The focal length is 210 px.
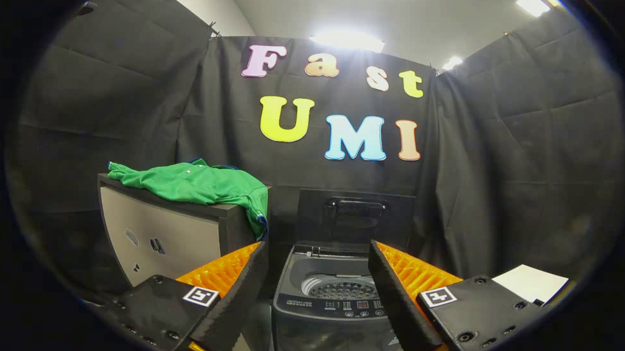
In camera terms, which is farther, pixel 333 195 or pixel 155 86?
pixel 155 86

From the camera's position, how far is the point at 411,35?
1.992 meters

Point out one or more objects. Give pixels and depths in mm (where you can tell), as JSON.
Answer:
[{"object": "white sheet", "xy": [532, 282]}, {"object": "cabinet", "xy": [165, 237], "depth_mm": 308}]

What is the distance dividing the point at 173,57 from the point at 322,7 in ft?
6.719

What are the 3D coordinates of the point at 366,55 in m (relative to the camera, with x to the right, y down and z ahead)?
(0.388, -1.017, 1.261)

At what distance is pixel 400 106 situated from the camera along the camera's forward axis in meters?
1.242

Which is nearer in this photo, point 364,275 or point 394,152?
point 364,275

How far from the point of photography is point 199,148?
3.472ft

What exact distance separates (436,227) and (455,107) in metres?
0.940

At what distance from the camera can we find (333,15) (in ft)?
6.176

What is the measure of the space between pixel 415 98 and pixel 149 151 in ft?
5.621

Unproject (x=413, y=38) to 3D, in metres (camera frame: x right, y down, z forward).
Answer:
(1.400, -2.197, 2.055)

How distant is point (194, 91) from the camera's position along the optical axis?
3.380ft

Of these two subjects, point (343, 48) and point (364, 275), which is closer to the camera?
point (364, 275)

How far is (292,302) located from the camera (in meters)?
0.367

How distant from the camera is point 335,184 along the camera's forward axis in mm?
1167

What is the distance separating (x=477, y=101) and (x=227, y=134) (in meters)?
1.565

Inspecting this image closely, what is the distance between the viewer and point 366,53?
1263mm
